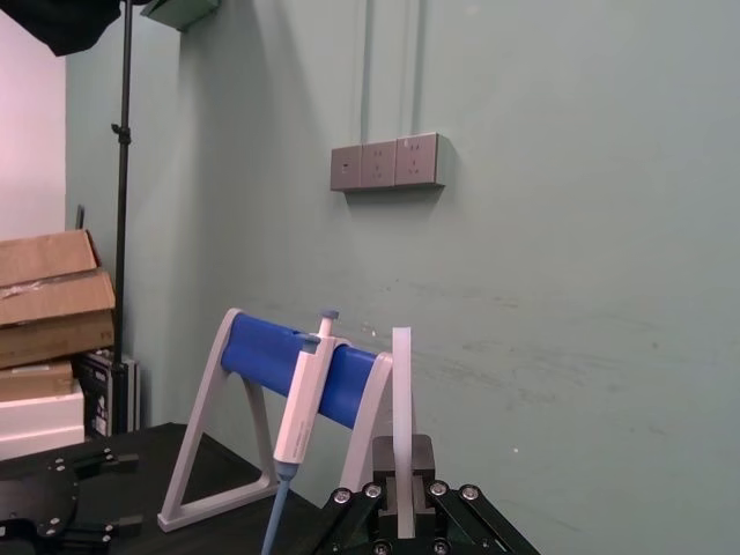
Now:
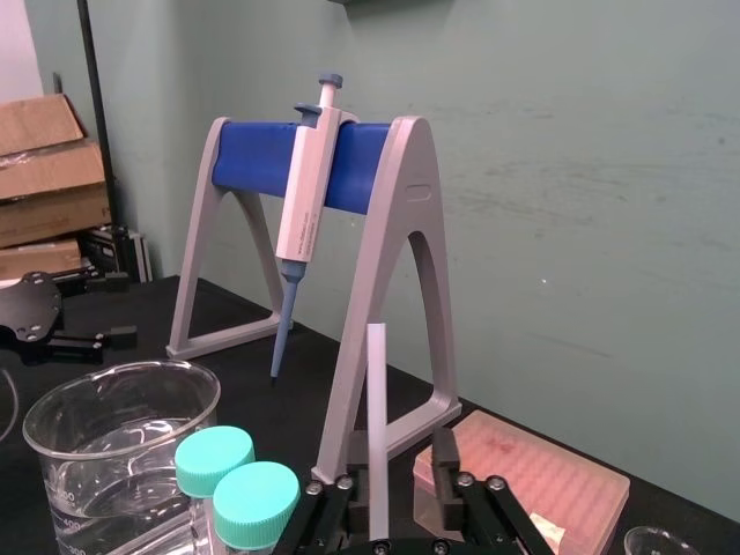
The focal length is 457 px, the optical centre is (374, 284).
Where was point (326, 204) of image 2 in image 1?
[319, 411]
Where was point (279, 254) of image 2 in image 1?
[277, 456]
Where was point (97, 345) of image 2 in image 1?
[106, 538]
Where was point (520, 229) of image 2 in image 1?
[493, 400]
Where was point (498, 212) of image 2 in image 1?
[473, 382]
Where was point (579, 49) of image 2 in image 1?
[536, 256]
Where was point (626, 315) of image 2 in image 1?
[591, 491]
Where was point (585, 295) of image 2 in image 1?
[553, 468]
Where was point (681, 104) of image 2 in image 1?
[620, 311]
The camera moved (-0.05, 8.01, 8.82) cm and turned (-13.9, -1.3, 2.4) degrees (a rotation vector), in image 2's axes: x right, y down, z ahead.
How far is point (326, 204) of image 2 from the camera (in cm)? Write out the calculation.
Same point in image 1: (319, 411)
Lens distortion: small
Without the rotation = (319, 411) rotated by (13.9, 1.3, -2.4) degrees = (334, 299)
Disparity in y = 299 - 204 = 95 px
Pixels from centre = 299 - 284 = 15 px
Depth = (focal length * move down - pixels from centre * move ahead) / disparity = (457 * 8.01 - 15 * 8.82) / 95 = (3660.57 - 132.3) / 95 = 3528.27 / 95 = 37.1 cm
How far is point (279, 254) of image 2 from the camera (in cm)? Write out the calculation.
Same point in image 1: (277, 456)
Lens distortion: small
Without the rotation = (277, 456) rotated by (13.9, 1.3, -2.4) degrees = (298, 341)
Disparity in y = 341 - 254 = 87 px
Pixels from centre = 341 - 284 = 57 px
Depth = (focal length * move down - pixels from centre * move ahead) / disparity = (457 * 8.01 - 57 * 8.82) / 87 = (3660.57 - 502.74) / 87 = 3157.83 / 87 = 36.3 cm
